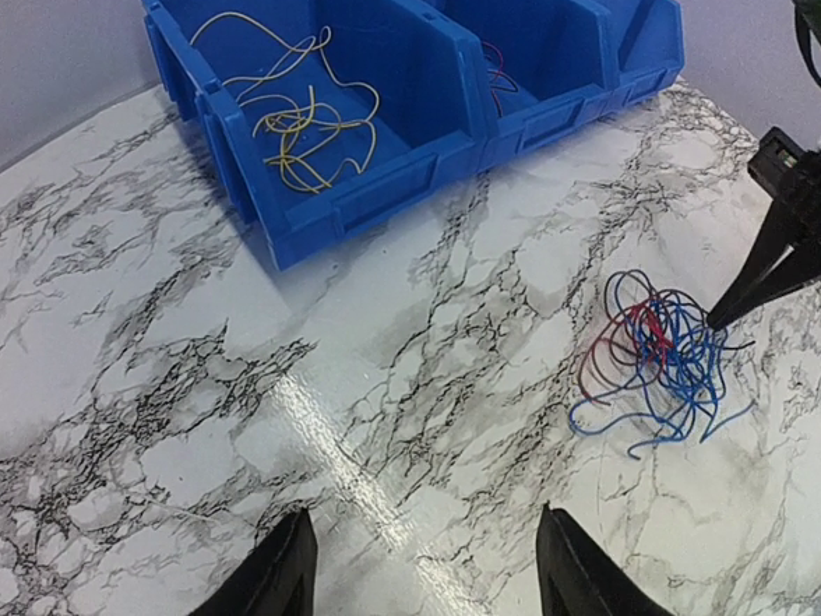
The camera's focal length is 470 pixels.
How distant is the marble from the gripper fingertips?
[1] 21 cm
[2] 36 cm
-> [1] 21 cm
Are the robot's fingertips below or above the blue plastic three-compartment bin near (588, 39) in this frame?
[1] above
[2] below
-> [2] below
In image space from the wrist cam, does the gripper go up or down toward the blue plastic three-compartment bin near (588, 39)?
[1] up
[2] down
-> [1] up
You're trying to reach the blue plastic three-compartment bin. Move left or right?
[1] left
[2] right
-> [2] right
